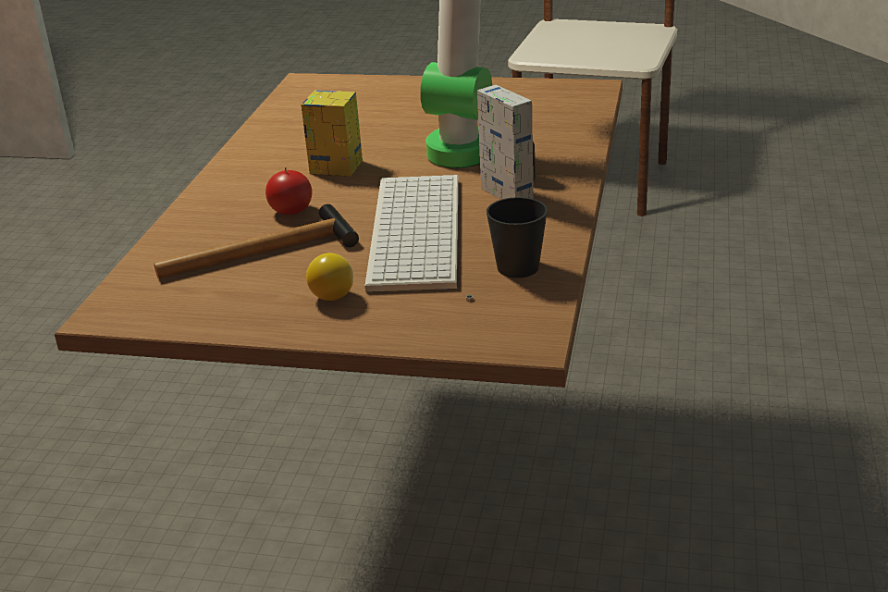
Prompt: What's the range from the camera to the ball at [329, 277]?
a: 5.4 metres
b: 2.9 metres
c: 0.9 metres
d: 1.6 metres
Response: d

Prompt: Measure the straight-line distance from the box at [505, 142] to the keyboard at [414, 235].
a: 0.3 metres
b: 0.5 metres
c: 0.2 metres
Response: c

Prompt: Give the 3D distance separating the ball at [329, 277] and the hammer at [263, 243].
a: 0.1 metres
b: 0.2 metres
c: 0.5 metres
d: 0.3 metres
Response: b

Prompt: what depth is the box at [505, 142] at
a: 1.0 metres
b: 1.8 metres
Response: b

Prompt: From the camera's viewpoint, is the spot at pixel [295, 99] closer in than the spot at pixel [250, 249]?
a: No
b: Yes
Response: a

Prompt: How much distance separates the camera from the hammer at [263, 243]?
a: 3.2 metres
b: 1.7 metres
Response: b

